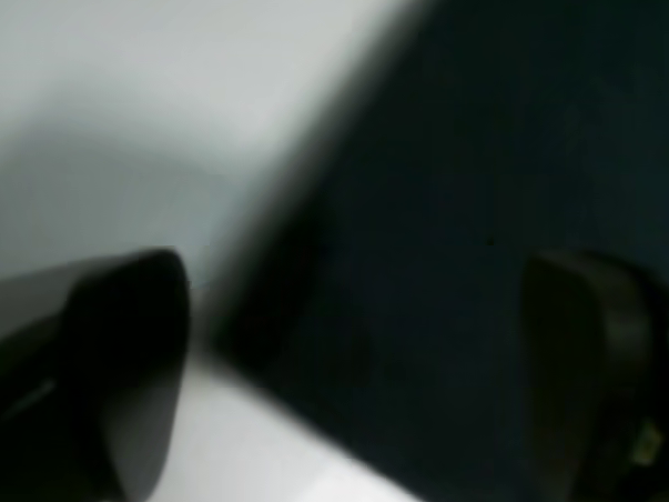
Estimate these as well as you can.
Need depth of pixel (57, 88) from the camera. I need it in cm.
10.4 cm
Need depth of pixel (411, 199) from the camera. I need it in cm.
14.2 cm
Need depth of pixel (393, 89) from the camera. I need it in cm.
14.3 cm
